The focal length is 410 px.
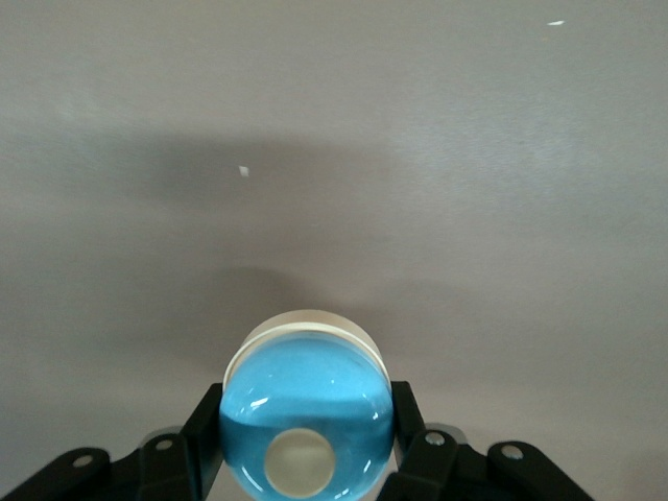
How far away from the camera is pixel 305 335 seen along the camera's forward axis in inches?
5.23

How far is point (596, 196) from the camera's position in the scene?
206 mm

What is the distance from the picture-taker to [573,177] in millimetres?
204

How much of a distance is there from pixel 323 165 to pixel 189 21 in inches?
3.66

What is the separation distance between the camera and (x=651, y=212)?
20.7 cm

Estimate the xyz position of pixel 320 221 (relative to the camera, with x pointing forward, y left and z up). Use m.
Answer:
(0.212, 0.008, 0.016)

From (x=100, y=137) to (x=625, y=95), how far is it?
262 millimetres

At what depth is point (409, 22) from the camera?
0.190 metres

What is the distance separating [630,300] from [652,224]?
0.042 metres

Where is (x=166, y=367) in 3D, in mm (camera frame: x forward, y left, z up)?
(233, 98, -67)

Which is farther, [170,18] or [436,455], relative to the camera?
[170,18]

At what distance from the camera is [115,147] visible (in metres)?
0.206

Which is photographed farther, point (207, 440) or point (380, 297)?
point (380, 297)

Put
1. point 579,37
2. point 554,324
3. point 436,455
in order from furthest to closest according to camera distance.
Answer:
1. point 554,324
2. point 579,37
3. point 436,455

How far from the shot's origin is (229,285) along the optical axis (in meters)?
0.221

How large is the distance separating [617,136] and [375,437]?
188mm

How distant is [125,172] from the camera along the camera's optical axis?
0.684 feet
